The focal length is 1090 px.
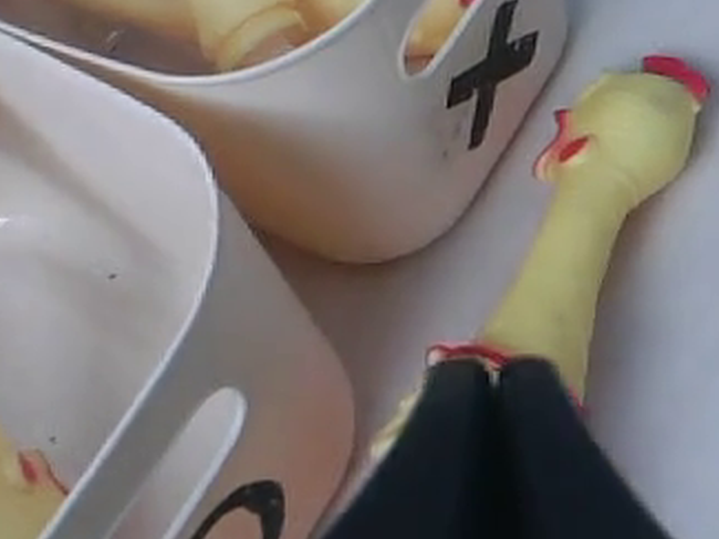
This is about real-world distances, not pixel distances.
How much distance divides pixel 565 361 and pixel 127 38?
248 millimetres

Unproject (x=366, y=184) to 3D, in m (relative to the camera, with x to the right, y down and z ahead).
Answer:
(0.002, -0.028, 0.366)

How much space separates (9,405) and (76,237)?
0.231ft

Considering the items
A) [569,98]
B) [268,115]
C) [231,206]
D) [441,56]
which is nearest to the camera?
[231,206]

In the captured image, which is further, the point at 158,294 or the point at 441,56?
the point at 158,294

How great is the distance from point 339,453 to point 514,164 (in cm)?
13.3

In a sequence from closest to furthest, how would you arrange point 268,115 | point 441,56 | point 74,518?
point 74,518 < point 268,115 < point 441,56

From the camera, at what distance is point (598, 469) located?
0.093 m

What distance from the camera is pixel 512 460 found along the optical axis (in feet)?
0.315

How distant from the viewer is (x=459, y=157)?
0.393 m

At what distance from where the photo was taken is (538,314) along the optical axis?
0.345 meters

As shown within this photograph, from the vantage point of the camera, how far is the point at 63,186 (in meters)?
0.449

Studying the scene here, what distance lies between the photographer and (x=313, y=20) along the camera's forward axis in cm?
43.1

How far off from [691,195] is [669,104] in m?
0.038

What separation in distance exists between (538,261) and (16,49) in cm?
17.6

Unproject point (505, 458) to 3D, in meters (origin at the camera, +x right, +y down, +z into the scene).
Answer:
(0.013, 0.017, 0.098)

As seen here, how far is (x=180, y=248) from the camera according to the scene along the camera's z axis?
0.427 m

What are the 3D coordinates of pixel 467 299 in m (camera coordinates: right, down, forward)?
(0.041, 0.011, 0.411)

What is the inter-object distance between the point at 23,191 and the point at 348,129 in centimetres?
19.0

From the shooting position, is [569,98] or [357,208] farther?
[569,98]

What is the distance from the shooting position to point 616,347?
0.384m

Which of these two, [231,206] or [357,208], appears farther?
[357,208]

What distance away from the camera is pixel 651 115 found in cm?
37.9
